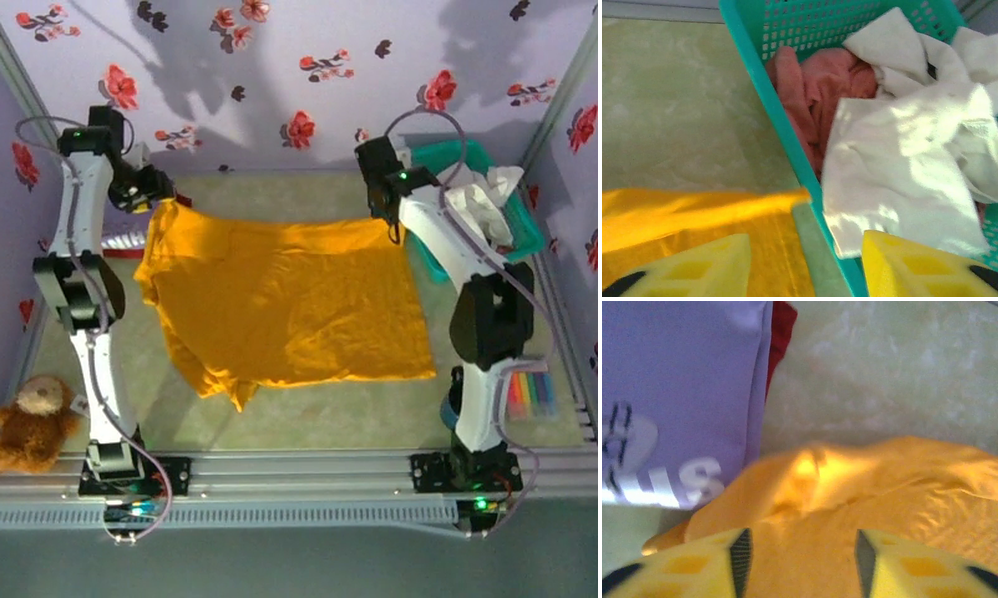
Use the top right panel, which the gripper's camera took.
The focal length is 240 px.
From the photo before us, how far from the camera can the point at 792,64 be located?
0.738 feet

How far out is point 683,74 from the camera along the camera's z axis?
28.0 cm

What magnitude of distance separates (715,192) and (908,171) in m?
0.192

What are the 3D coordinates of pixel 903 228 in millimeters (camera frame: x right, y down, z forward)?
(89, 70, 210)

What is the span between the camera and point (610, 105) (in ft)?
0.822

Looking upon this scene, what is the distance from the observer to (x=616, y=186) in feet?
0.769

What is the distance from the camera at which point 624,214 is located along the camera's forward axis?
8.53 inches

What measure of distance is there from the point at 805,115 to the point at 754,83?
61 mm

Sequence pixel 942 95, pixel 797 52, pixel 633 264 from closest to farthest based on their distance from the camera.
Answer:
pixel 942 95 < pixel 633 264 < pixel 797 52

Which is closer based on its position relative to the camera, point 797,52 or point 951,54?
point 951,54

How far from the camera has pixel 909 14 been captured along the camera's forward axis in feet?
0.978

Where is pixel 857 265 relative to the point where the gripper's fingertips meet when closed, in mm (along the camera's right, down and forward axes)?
(40, 50, 83)

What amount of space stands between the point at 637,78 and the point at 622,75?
0.051ft

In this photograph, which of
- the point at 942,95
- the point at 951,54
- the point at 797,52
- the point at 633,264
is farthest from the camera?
the point at 797,52

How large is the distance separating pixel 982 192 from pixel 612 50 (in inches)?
17.22

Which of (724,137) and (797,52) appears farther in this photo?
(797,52)

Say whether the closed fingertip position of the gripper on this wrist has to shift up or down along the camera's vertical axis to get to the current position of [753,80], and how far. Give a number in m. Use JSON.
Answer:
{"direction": "up", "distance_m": 0.091}

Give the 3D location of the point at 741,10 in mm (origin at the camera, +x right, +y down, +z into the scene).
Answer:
(-54, -124, 214)

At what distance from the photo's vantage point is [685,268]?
71 mm

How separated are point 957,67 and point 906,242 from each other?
23.9cm

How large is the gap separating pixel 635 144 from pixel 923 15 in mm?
361

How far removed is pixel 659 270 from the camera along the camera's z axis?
64mm

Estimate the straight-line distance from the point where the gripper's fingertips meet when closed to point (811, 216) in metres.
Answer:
0.192

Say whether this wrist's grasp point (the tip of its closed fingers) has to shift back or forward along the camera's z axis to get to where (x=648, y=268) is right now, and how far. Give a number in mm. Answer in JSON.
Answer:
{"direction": "back", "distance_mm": 28}

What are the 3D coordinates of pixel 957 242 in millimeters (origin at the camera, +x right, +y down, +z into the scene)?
(147, 88, 224)

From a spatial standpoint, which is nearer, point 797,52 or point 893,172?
point 893,172

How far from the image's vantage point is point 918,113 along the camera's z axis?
0.190 metres
